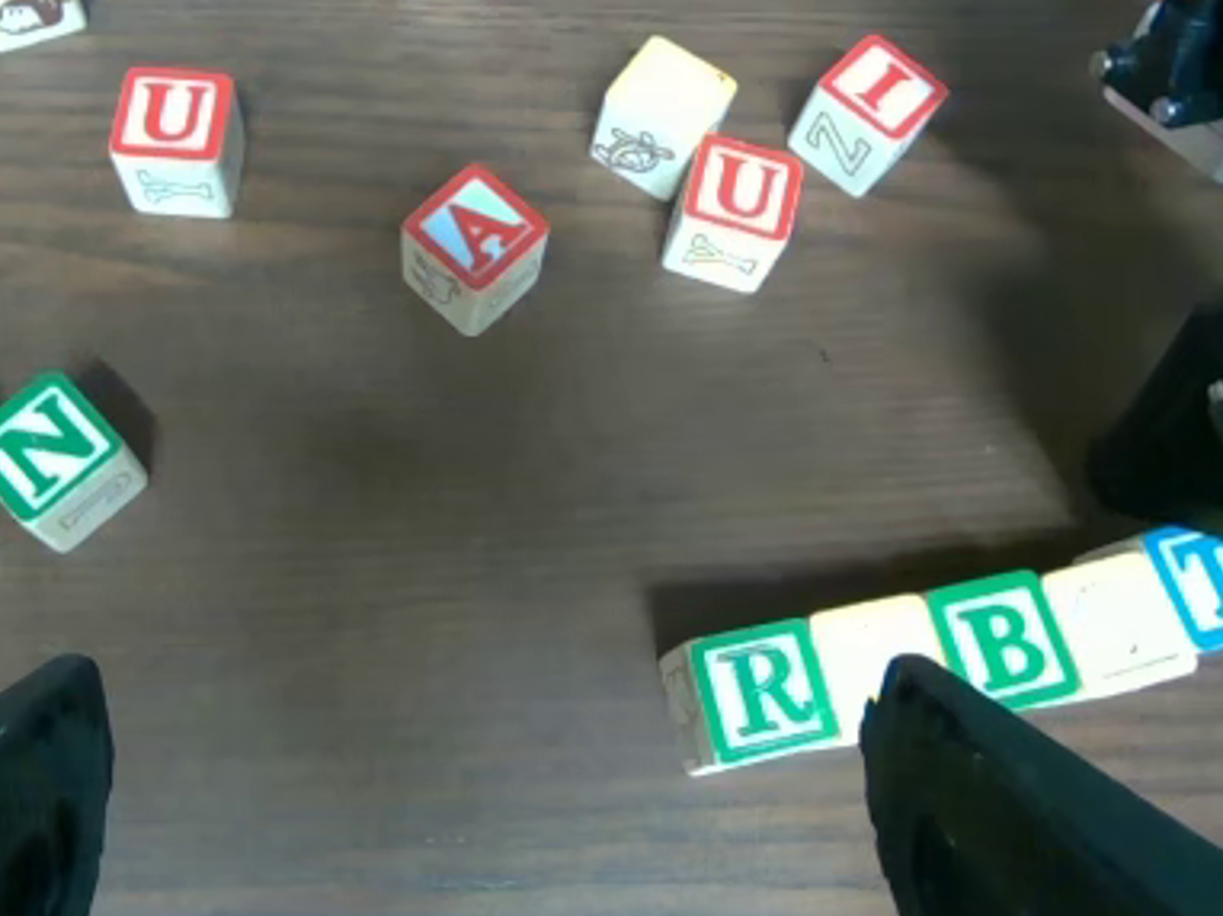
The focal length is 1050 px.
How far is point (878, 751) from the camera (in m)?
0.091
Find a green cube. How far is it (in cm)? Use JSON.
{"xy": [65, 475], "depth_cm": 24.5}
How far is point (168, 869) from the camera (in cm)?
24.0
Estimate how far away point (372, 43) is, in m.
0.340
